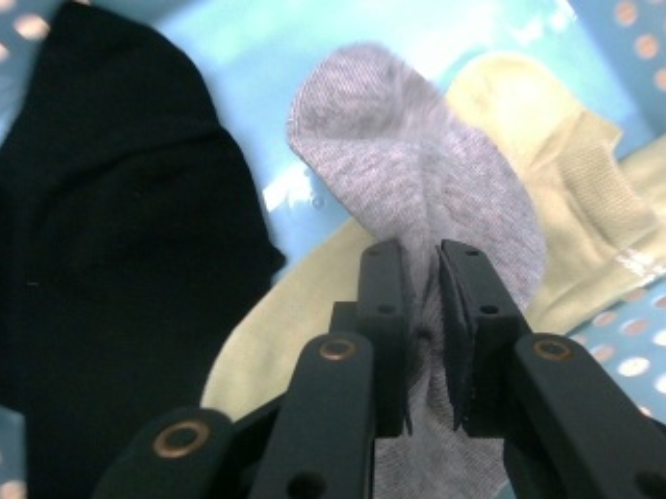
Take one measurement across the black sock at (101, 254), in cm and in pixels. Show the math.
Physical size ≈ 13.0 cm
Edges: (13, 408), (201, 82)
Size in pixels = √((201 - 13)² + (408 - 82)²) = 376 px
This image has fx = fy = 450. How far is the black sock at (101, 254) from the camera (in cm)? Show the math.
Depth = focal length × physical size / size in pixels = 450 × 13.0 / 376 = 15.6 cm
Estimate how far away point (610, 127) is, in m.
0.183
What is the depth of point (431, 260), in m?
0.103
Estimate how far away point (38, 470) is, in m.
0.150
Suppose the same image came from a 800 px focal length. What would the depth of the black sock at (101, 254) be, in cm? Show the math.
Depth = focal length × physical size / size in pixels = 800 × 13.0 / 376 = 27.7 cm
